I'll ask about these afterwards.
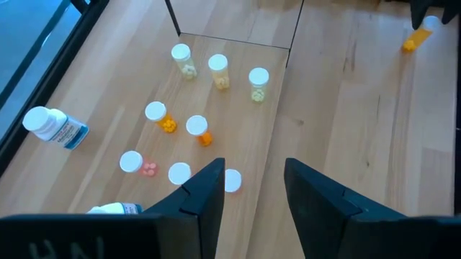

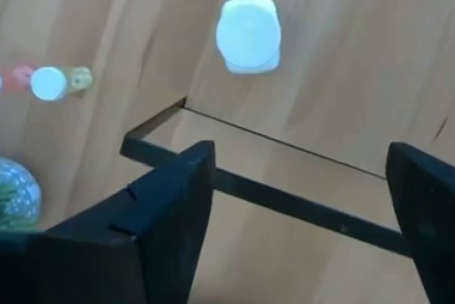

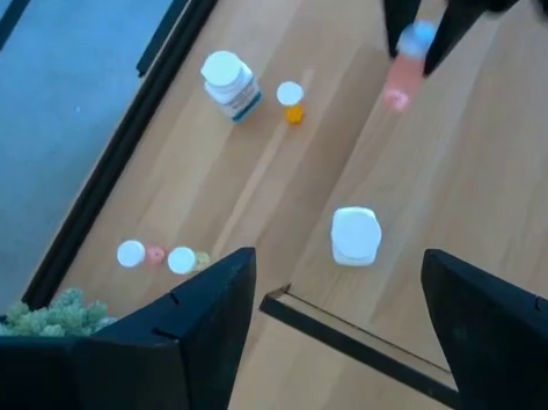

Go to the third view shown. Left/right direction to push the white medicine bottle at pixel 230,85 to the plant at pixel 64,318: left.
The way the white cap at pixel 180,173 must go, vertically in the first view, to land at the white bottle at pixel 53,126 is up.
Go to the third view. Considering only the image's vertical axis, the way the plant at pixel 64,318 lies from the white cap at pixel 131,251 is down.
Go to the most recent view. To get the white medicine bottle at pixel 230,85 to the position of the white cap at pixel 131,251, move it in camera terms 101 mm left, 170 mm down and 4 mm back.
